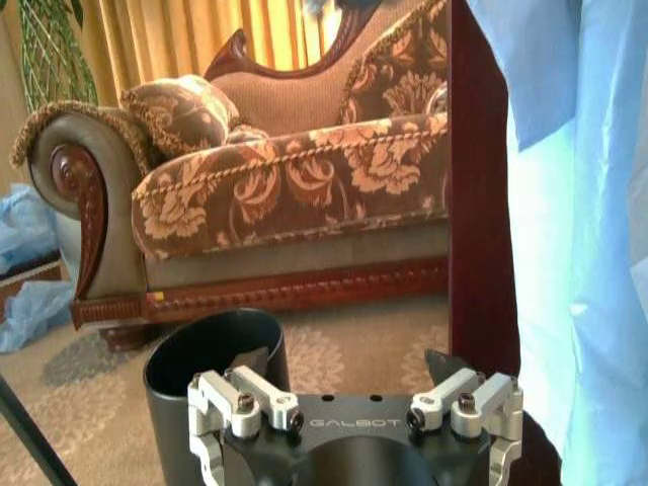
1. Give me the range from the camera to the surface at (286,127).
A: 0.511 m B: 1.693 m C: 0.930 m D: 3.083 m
B
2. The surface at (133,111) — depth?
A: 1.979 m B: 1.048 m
B
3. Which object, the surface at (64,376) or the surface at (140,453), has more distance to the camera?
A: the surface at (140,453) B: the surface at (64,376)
B
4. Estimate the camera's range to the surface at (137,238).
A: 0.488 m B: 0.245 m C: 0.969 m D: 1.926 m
C
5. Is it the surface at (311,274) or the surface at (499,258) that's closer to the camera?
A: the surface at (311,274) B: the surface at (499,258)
B
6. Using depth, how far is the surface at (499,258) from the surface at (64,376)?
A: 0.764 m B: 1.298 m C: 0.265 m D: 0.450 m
B
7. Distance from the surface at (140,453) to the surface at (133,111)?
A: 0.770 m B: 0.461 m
A
